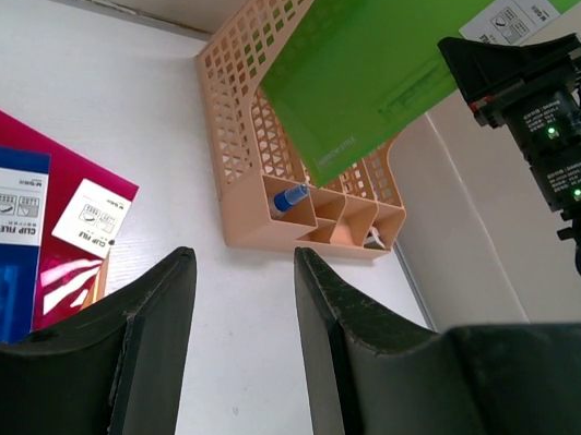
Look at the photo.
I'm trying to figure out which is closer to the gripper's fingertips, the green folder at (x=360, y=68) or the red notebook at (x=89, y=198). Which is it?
The red notebook.

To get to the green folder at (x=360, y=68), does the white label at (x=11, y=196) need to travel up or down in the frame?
Up.

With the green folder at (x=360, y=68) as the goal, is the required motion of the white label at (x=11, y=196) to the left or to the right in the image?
Right.

